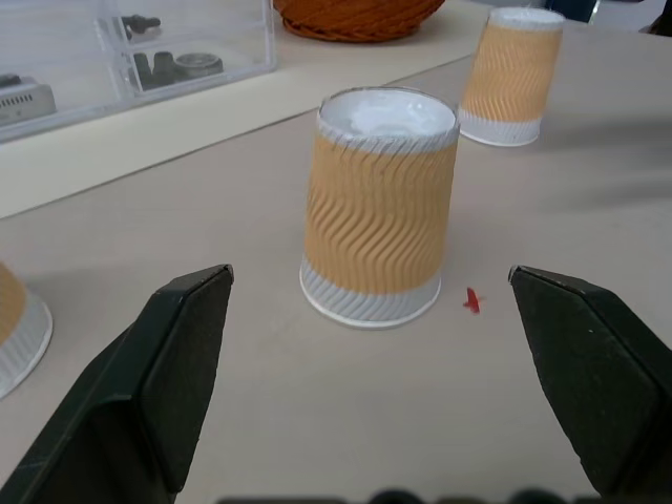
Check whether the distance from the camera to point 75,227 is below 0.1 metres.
no

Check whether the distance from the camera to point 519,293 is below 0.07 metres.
no

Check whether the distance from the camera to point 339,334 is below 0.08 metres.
no

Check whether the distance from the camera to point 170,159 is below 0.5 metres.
yes

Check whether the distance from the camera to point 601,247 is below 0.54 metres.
yes

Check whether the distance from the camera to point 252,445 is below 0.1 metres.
no

